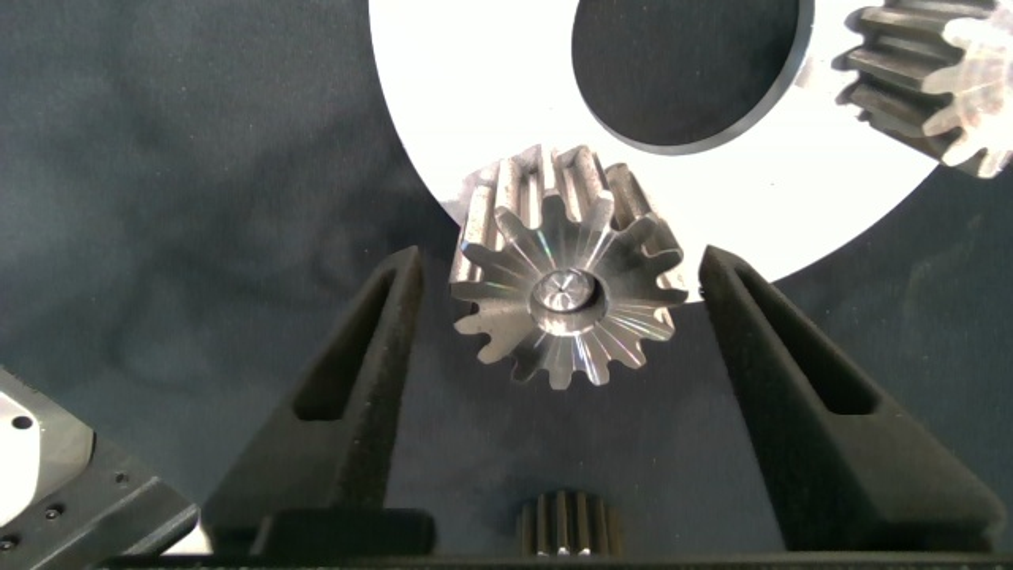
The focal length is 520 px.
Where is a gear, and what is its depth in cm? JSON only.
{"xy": [567, 277], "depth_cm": 11.1}
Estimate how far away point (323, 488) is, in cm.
6.7
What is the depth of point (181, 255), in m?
0.155
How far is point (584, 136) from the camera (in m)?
0.126
